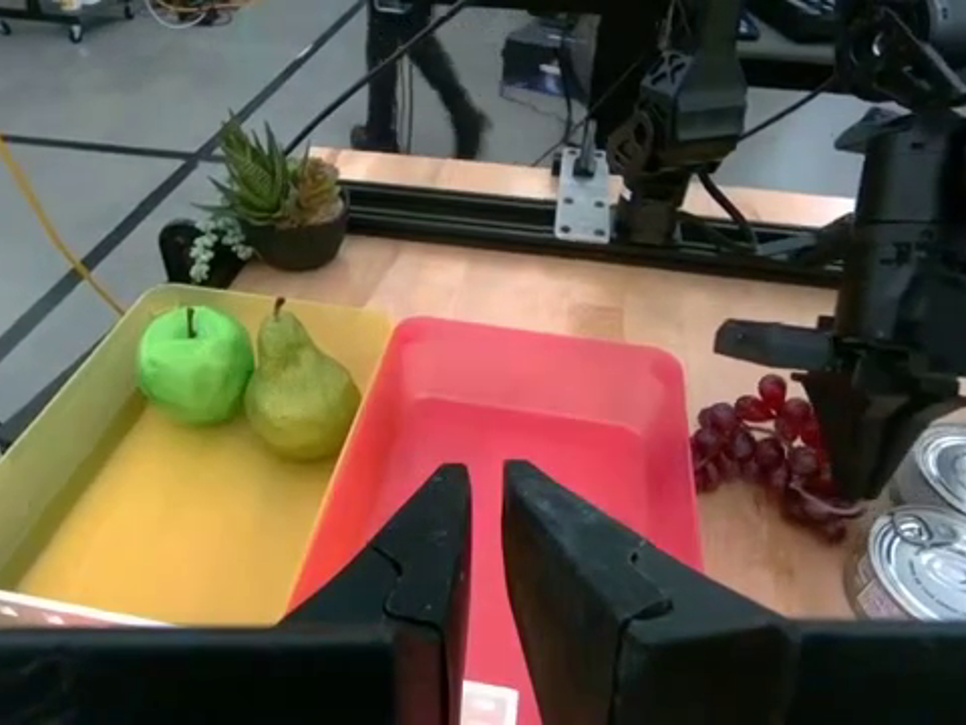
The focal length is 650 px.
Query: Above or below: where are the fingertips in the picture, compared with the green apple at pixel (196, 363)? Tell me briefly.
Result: The fingertips appear below the green apple at pixel (196, 363) in the picture.
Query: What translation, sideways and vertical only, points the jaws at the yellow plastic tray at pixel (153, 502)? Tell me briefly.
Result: Shift 17.8 cm to the left and 16.3 cm down.
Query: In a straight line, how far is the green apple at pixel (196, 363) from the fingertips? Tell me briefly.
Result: About 34.1 cm straight-line.
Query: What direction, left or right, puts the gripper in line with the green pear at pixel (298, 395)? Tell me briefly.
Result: Hmm, left.
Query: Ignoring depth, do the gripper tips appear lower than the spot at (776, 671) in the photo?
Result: No.
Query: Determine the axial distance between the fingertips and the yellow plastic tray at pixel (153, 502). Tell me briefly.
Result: Something like 25.8 cm.
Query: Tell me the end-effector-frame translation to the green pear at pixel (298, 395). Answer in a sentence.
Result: You'd move 8.6 cm to the left, 9.7 cm down and 27.5 cm forward.
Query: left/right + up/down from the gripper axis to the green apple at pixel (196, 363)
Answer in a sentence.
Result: It's 15.3 cm to the left and 8.2 cm down in the gripper's frame.
